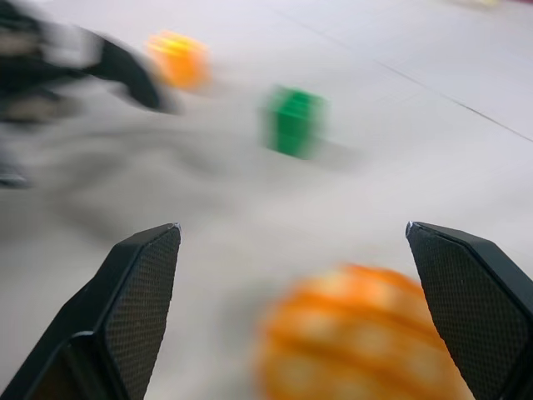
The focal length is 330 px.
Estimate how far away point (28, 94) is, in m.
0.186
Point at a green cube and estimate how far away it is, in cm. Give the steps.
Pixel: (293, 108)
Opposite edges: (288, 154), (296, 89)
Apparent size = √((296 − 288)² + (154 − 89)²) = 65 px
Actual size ≈ 4.9 cm
Distance from the camera = focal length × actual size ÷ apparent size = 330 × 4.9 ÷ 65 = 24.9 cm
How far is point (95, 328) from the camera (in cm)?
5.6
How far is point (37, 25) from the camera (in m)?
0.180
